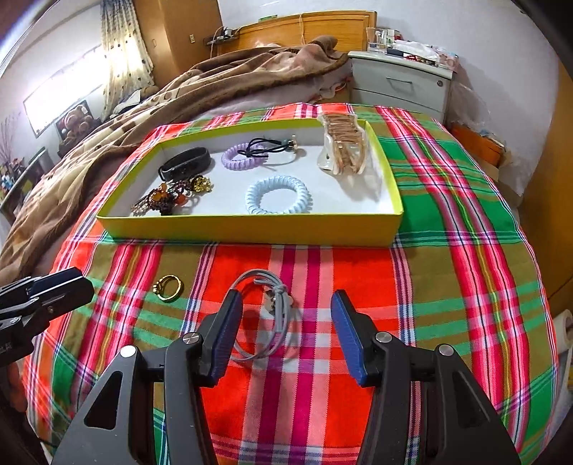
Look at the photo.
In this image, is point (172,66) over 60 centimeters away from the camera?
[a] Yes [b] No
a
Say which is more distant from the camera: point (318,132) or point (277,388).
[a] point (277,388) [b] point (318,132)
b
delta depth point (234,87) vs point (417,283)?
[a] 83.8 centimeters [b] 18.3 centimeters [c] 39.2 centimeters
c
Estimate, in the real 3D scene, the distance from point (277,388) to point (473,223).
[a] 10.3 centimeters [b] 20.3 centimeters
b
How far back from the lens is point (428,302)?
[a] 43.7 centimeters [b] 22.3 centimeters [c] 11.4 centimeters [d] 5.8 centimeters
c
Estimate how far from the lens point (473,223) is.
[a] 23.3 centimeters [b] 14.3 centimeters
b
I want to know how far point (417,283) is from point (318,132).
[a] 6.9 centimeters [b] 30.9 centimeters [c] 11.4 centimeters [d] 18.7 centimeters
d
